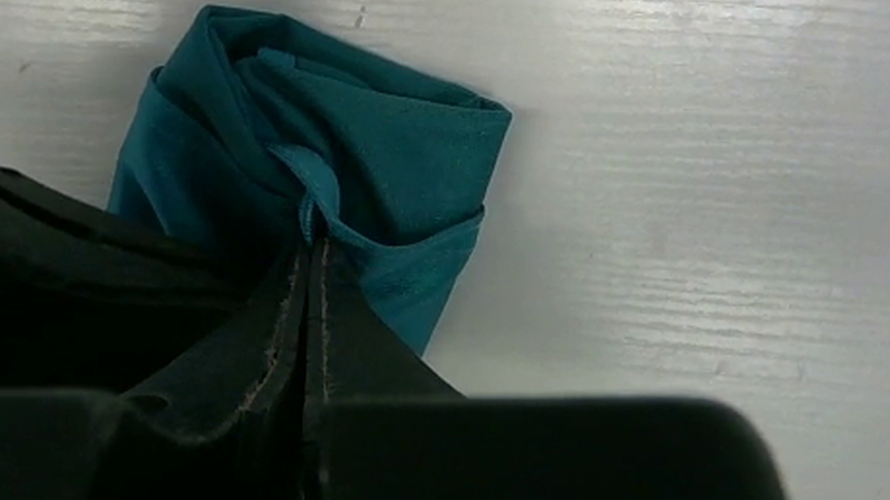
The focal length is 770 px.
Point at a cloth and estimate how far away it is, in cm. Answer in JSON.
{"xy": [274, 130], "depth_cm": 16.1}
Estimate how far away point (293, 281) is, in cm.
11.9
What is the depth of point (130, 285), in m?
0.126
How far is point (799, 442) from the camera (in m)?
0.172
